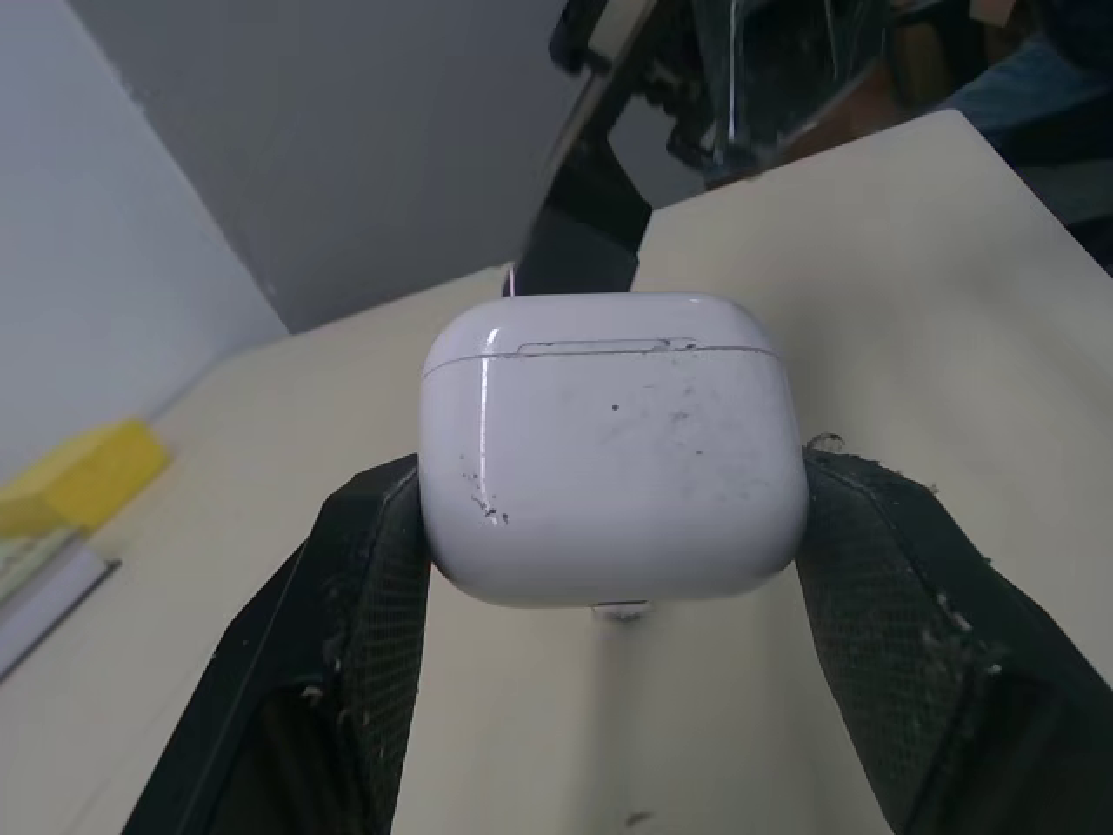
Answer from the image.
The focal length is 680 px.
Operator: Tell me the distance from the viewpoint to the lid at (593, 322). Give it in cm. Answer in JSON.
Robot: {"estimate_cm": 9.4}
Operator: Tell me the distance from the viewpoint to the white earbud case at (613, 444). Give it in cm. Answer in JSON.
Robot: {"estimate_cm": 8.5}
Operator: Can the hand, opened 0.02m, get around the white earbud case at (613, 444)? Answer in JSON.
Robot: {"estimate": false}
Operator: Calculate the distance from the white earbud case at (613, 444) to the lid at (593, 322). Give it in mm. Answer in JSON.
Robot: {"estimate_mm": 19}
